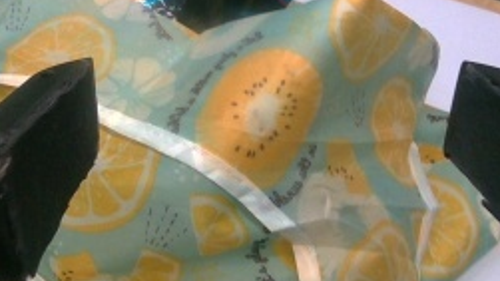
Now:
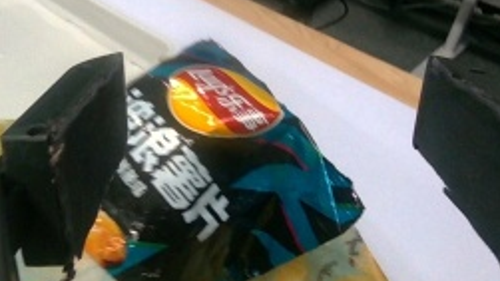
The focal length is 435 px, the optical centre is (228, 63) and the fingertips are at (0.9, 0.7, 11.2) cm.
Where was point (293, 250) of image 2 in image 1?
[279, 6]
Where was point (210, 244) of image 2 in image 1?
out of view
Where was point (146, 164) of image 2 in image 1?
out of view
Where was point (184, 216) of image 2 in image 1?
out of view
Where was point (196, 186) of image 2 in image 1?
out of view
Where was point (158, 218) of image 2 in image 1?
out of view
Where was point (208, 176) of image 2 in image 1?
out of view
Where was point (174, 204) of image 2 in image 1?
out of view
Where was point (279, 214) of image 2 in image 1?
out of view
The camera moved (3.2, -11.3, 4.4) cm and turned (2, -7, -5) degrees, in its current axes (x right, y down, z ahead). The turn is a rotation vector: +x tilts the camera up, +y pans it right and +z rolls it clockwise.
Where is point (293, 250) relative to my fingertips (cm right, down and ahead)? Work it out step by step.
In image 1: (279, 6)
Lens distortion: small
Corrected for the turn = (279, 6) rotated by (-2, 7, 5) degrees = (338, 27)
Parallax in y = 27 - 250 = -223 px
Pixels from centre = 27 - 63 = -36 px
Depth = (focal length · move down - pixels from centre · move ahead) / parallax = (435 · (-11.3) - (-36) · 4.4) / (-223) = (-4915.5 - (-158.4)) / (-223) = -4757.1 / (-223) = 21.3 cm
Right of the camera = (x - centre x) · depth / focal length = (293 - 228) · 21.3 / 435 = 3.2 cm
Down from the camera = (y - centre y) · depth / focal length = (250 - 63) · 21.3 / 435 = 9.2 cm
Offset = (right, down, depth) - fingertips = (3.2, 9.2, 21.3) - (0.9, 0.7, 11.2) = (2.3, 8.5, 10.1) cm
Between the fingers? no
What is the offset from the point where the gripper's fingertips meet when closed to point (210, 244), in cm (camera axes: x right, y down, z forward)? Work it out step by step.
In image 1: out of view, so can't triangulate
Depth by eye ≈ 20.6 cm
Right of the camera = (x - centre x) · depth / focal length = (210 - 228) · 20.6 / 435 = -0.9 cm
Down from the camera = (y - centre y) · depth / focal length = (244 - 63) · 20.6 / 435 = 8.6 cm
Offset = (right, down, depth) - fingertips = (-0.9, 8.6, 20.6) - (0.9, 0.7, 11.2) = (-1.8, 7.9, 9.4) cm
Between the fingers? no
